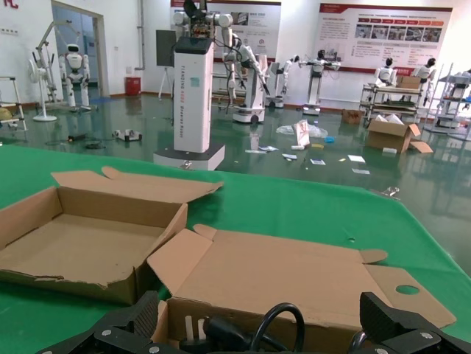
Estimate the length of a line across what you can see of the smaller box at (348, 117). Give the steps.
Physical size ≈ 40.6 cm
Edges: (341, 117), (361, 117)
Apparent size = 361 - 341 = 20 px
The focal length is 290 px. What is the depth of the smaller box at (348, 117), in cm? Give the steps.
Depth = focal length · physical size / apparent size = 290 · 40.6 / 20 = 588.7 cm
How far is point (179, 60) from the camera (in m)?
2.373
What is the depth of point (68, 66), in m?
5.344
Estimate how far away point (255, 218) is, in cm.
56.8
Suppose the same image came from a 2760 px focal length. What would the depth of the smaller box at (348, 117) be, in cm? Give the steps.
Depth = focal length · physical size / apparent size = 2760 · 40.6 / 20 = 5602.8 cm
